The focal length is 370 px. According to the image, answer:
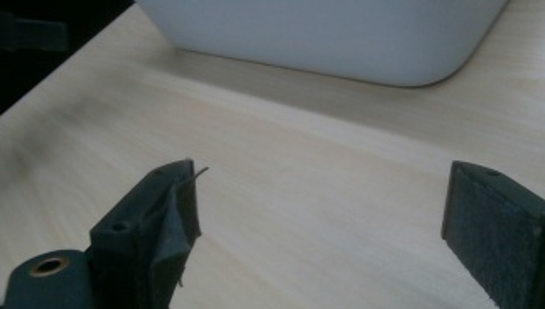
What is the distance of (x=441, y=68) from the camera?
0.618 feet

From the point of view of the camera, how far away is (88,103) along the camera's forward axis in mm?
367

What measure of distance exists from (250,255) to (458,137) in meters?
0.12

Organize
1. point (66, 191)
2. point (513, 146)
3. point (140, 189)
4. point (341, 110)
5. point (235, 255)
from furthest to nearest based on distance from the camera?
point (66, 191) > point (341, 110) > point (235, 255) > point (513, 146) > point (140, 189)

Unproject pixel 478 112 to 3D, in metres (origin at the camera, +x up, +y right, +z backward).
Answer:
(0.021, 0.102, -0.177)

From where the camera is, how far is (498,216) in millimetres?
75

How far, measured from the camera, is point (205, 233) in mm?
202

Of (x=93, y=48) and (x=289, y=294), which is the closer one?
(x=289, y=294)

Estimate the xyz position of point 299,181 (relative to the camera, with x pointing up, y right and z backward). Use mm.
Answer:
(-15, 15, -197)

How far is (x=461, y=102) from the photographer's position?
18.5 centimetres

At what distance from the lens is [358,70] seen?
0.21 m

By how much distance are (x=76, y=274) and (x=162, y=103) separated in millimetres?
260

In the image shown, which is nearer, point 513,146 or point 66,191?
point 513,146

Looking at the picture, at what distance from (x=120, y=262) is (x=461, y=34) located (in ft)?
0.60

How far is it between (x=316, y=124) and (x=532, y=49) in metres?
0.12

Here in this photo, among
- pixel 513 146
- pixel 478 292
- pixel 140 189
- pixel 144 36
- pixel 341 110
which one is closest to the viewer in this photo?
pixel 140 189

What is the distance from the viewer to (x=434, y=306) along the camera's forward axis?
0.13 m

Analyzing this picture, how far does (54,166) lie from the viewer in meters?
0.32

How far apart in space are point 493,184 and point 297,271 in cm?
10.6

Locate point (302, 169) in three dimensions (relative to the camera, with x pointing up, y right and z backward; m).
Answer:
(-0.008, 0.017, -0.201)

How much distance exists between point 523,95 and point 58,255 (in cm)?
19.7

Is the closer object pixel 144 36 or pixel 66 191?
pixel 66 191

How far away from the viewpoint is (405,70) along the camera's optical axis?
0.19 meters
